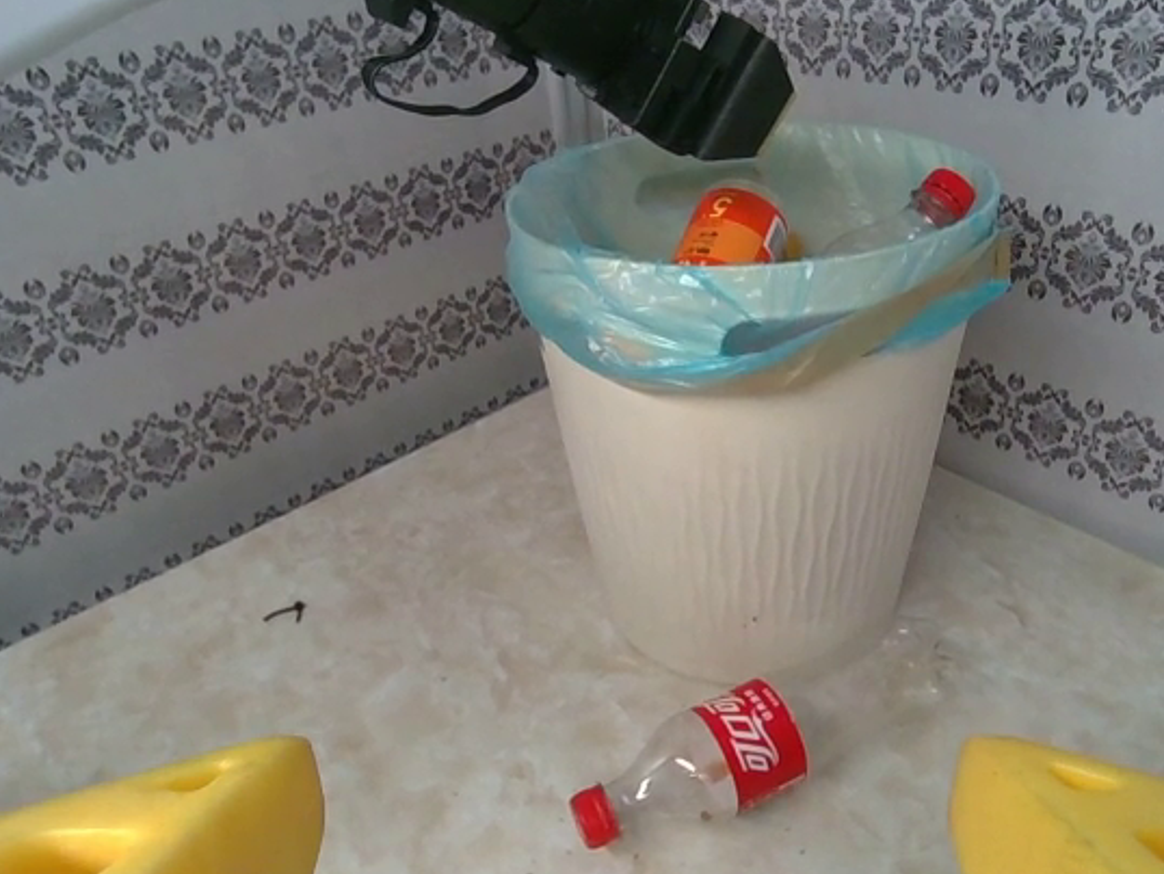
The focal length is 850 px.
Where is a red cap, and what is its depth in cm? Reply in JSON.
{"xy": [591, 805], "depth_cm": 44.7}
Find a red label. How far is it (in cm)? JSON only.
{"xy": [749, 719], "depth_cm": 46.5}
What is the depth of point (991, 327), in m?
0.655
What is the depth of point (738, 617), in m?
0.515
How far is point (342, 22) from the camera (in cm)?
69.4
